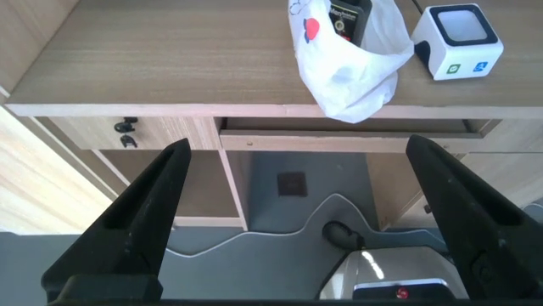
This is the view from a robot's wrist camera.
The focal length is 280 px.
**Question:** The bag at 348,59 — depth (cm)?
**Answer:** roughly 33.0 cm

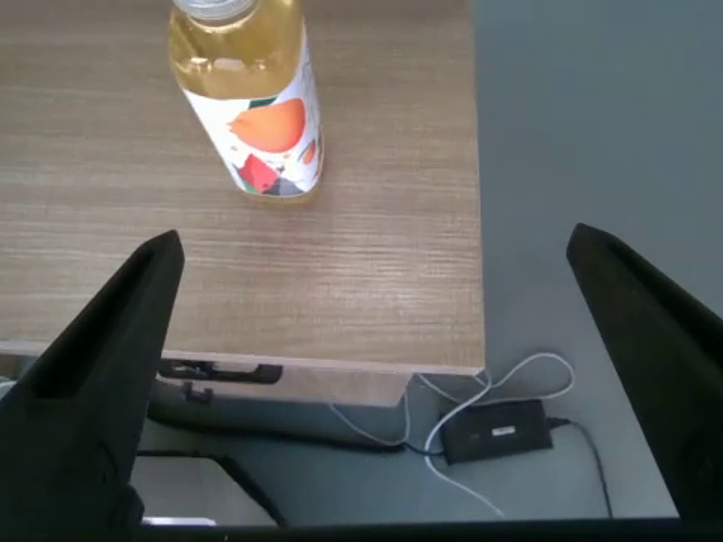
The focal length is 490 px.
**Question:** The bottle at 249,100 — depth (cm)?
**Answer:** roughly 23.0 cm

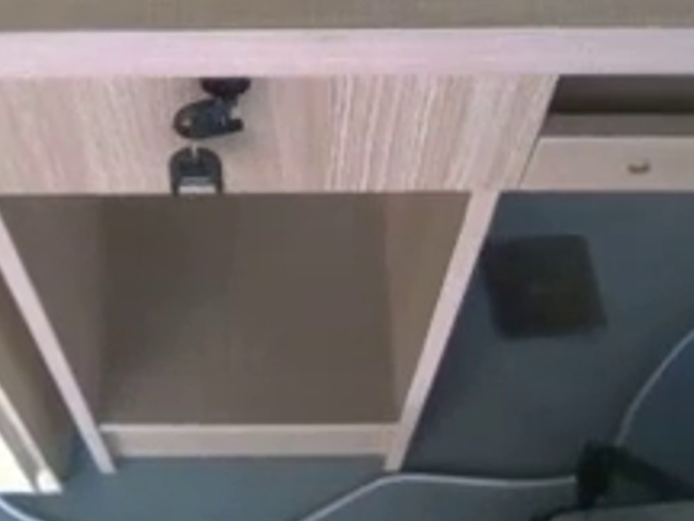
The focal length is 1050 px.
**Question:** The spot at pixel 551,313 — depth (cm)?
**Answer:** roughly 113.2 cm

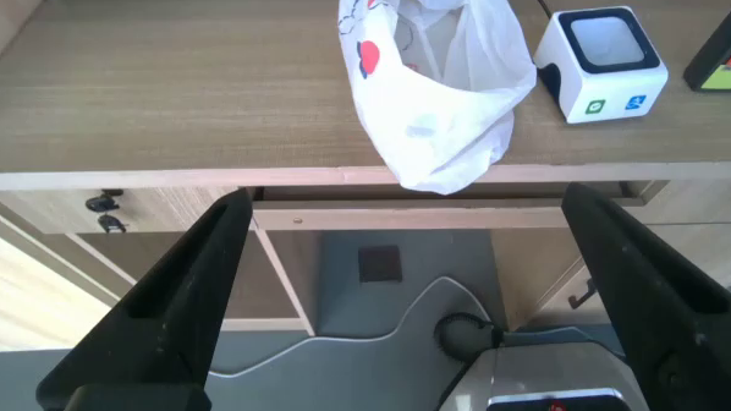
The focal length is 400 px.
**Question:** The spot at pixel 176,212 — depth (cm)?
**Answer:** roughly 49.8 cm

